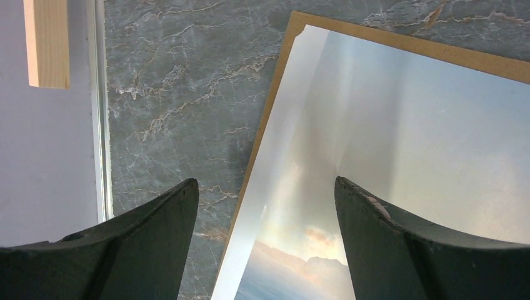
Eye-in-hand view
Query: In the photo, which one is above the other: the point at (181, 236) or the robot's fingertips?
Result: the robot's fingertips
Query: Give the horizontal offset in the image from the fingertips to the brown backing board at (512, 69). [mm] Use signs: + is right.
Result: +111
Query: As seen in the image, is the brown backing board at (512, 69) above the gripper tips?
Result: yes
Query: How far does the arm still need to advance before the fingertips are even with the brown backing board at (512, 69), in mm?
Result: 23
